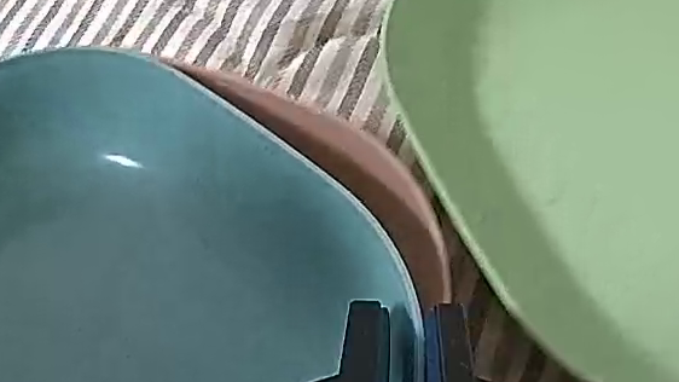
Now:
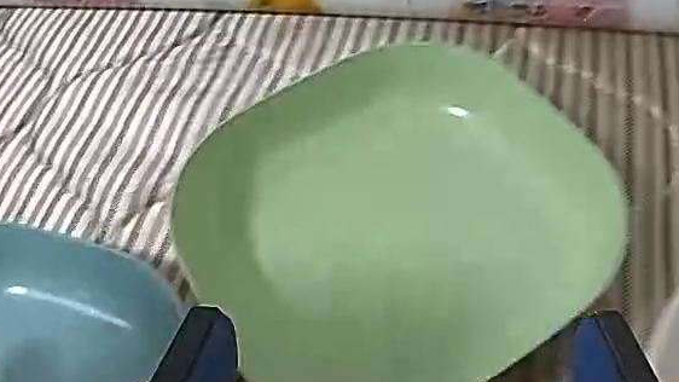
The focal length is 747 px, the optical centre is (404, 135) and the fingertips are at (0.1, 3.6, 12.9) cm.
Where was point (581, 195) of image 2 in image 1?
out of view
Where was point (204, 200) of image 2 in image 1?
[427, 37]
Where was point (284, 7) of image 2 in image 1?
out of view
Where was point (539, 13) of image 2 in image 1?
out of view
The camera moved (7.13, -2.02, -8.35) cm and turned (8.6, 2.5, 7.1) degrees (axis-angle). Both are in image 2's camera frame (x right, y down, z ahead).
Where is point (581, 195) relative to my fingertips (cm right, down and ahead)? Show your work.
Match in image 1: out of view, so can't triangulate
Depth: about 25.6 cm
Right of the camera = (x - centre x) * depth / focal length = (581 - 404) * 25.6 / 747 = 6.1 cm
Down from the camera = (y - centre y) * depth / focal length = (195 - 135) * 25.6 / 747 = 2.1 cm
From the fingertips = (right, down, depth) - fingertips = (6.1, 2.1, 25.6) - (0.1, 3.6, 12.9) = (6.0, -1.5, 12.7) cm
Between the fingers? no
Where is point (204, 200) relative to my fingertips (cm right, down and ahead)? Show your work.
Match in image 1: (427, 37)
Lens distortion: small
Corrected for the turn = (427, 37) rotated by (-8.6, -2.5, -7.1) degrees = (389, 149)
Parallax in x = 389 - 204 = 185 px
Pixels from centre = 389 - 404 = -15 px
Depth = (focal length * move right - pixels from centre * move ahead) / parallax = (747 * 7.13 - (-15) * (-8.35)) / 185 = (5326.11 - 125.25) / 185 = 5200.86 / 185 = 28.1 cm
Right of the camera: about -7.7 cm
Down from the camera: about 2.5 cm
From the fingertips = (right, down, depth) - fingertips = (-7.7, 2.5, 28.1) - (0.1, 3.6, 12.9) = (-7.8, -1.1, 15.2) cm
Between the fingers? no
